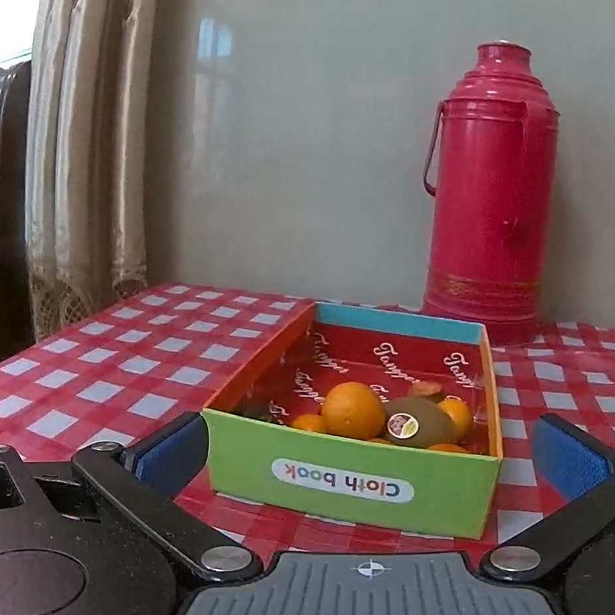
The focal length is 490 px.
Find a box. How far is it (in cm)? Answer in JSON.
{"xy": [435, 492], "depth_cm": 23.9}
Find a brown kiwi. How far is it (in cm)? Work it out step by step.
Location: (417, 421)
Opposite edges: (387, 419), (454, 424)
Span in the image = √((454 − 387)² + (424 − 419)²) = 67 px
Physical span ≈ 4.3 cm
Distance from the camera = focal length × physical span / span in the image = 490 × 4.3 / 67 = 31.4 cm
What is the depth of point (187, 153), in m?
0.721
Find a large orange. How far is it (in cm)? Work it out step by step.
Location: (351, 409)
Opposite edges: (321, 405), (385, 414)
Span in the image = √((385 − 321)² + (414 − 405)²) = 65 px
Physical span ≈ 3.9 cm
Distance from the camera = focal length × physical span / span in the image = 490 × 3.9 / 65 = 29.4 cm
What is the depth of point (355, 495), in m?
0.247
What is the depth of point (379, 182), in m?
0.686
